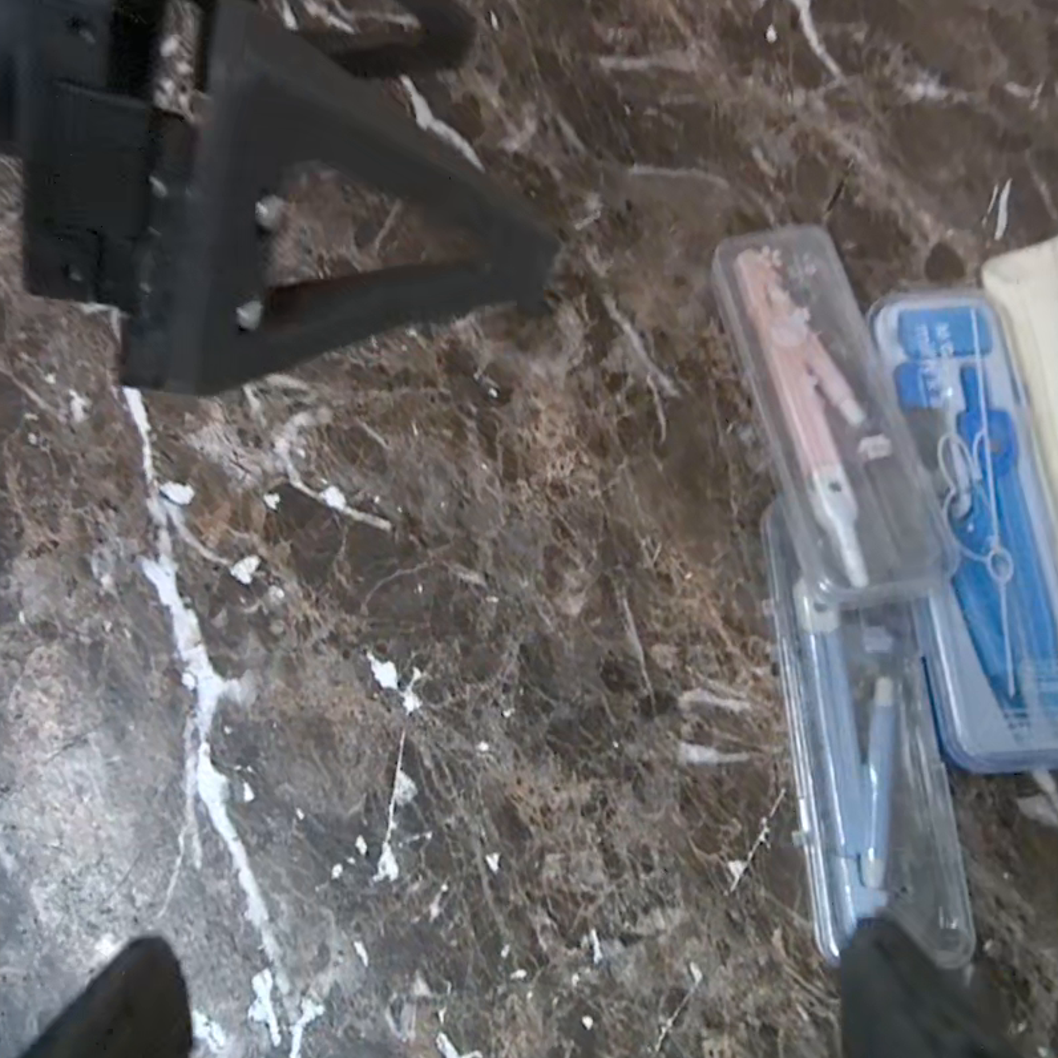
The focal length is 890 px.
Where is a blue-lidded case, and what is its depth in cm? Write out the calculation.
Pixel: (994, 622)
Endpoints: (924, 290), (1024, 768)
Size in the image = √((1024 − 924)² + (768 − 290)²) = 488 px
Physical size ≈ 15.8 cm
Distance = focal length × physical size ÷ size in the image = 890 × 15.8 ÷ 488 = 28.8 cm
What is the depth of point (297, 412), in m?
0.339
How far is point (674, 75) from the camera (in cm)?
38.1
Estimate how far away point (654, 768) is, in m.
0.297
